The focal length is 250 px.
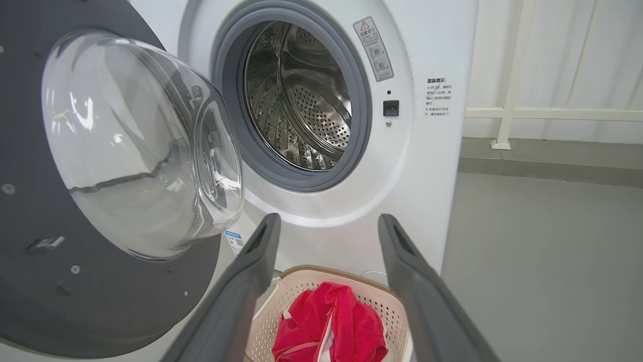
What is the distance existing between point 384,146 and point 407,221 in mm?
134

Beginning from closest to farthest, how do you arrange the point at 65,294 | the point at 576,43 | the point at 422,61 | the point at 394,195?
1. the point at 65,294
2. the point at 422,61
3. the point at 394,195
4. the point at 576,43

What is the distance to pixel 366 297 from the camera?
475 millimetres

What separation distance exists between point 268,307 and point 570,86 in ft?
4.22

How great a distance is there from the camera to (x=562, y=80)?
2.922ft

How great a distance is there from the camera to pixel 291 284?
0.53m

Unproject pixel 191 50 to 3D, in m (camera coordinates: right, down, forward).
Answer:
(-0.245, -0.251, 0.467)

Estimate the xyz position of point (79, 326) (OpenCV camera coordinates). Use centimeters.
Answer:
(-19.6, 11.9, 19.0)

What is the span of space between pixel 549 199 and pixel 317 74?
90.5 cm

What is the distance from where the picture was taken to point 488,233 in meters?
0.74

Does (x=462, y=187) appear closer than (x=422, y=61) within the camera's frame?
No

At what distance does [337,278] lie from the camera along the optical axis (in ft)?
1.64

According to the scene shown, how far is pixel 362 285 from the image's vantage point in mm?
476

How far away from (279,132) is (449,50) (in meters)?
0.54

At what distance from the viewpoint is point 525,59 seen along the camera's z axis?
36.02 inches

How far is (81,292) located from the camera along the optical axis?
191 mm

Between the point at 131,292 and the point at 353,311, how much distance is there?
1.133ft

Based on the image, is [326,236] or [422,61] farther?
[326,236]

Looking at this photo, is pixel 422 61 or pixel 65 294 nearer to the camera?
pixel 65 294

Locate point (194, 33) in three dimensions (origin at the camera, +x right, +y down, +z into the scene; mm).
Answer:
(-229, -270, 445)

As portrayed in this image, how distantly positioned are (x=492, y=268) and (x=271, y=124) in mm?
717

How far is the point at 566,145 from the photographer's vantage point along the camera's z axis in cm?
99.6

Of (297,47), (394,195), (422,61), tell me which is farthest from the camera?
(297,47)
